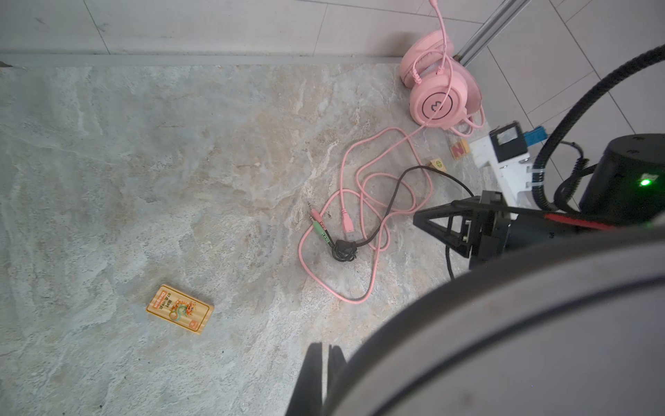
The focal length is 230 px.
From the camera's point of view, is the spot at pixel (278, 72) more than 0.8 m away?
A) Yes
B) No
B)

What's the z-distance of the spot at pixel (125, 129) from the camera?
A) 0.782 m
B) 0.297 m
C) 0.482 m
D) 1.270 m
B)

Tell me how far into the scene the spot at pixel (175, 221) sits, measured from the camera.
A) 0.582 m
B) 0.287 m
B)

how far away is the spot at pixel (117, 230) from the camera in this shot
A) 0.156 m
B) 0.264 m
B)

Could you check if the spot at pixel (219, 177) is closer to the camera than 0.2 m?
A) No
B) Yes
A)

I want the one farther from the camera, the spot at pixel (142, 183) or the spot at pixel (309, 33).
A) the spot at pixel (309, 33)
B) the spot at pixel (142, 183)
A)

